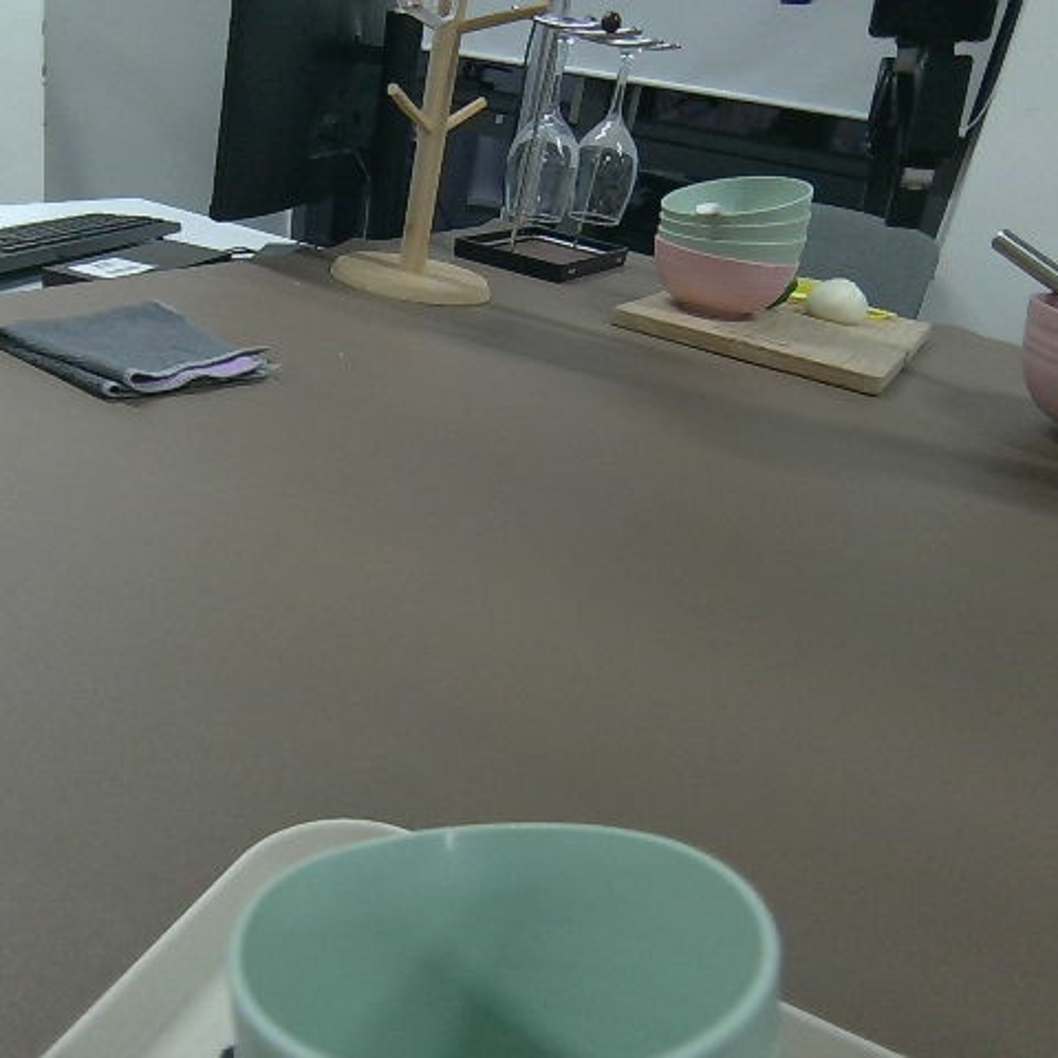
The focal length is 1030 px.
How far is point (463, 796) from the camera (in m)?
0.310
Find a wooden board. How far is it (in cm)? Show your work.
Pixel: (856, 358)
Opposite edges: (613, 322), (908, 359)
Apparent span = sqrt((908 - 613)**2 + (359 - 322)**2) = 297 px
Physical span ~ 26.2 cm
Depth = focal length * physical span / apparent span = 1030 * 26.2 / 297 = 90.9 cm
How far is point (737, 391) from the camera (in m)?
0.782
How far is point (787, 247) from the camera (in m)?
0.905
